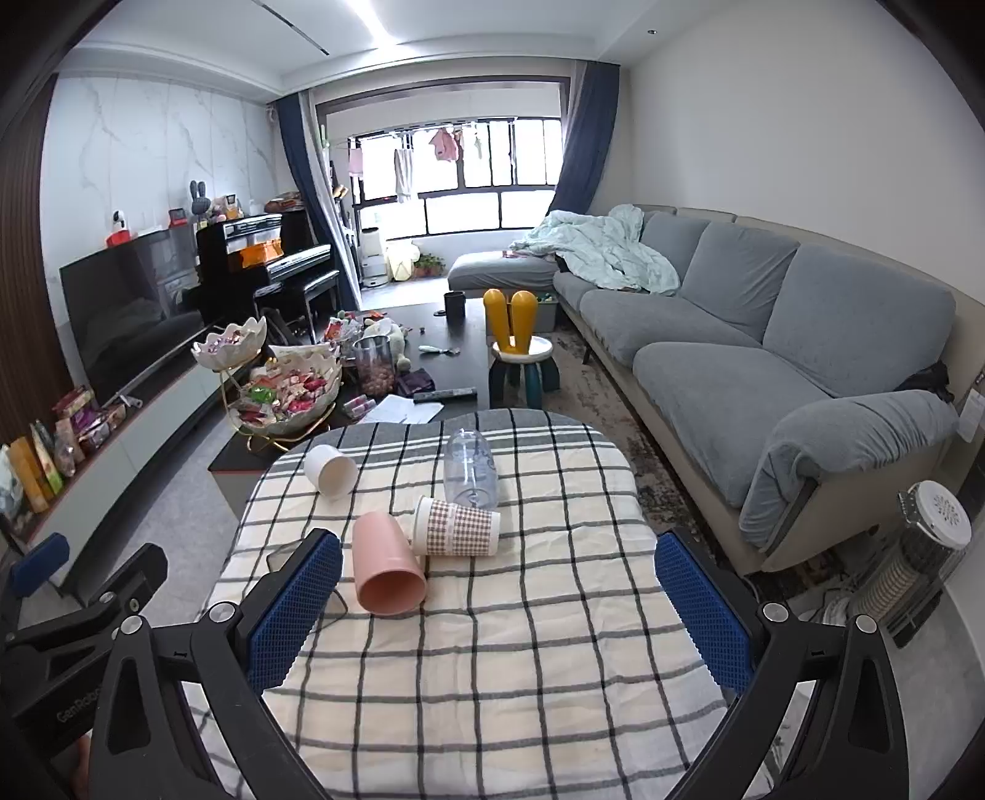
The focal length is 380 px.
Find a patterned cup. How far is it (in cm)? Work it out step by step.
Position in the image: (446, 528)
Endpoints: (413, 525), (499, 531)
Apparent size = √((499 − 413)² + (531 − 525)²) = 86 px
Real size ≈ 9.4 cm
Distance from the camera = focal length × real size ÷ apparent size = 380 × 9.4 ÷ 86 = 41.5 cm
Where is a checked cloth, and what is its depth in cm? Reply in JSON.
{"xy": [545, 671], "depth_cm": 30.0}
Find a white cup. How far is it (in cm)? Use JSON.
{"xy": [333, 473], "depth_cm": 49.2}
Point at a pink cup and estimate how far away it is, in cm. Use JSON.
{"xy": [391, 584], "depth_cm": 37.0}
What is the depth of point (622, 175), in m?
2.784
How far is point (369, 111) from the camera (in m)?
2.882
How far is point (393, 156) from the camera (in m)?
3.488
